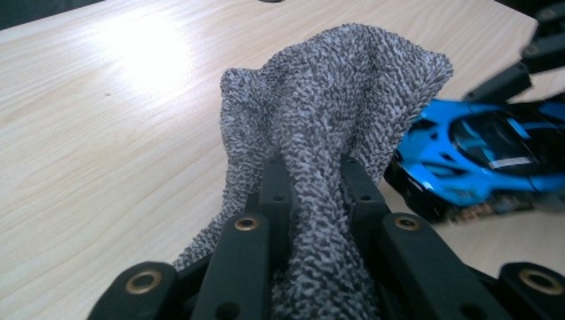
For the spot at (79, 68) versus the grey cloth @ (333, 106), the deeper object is the spot at (79, 68).
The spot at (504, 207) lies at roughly 13.5 cm from the camera.
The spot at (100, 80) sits 23.9 cm from the camera.
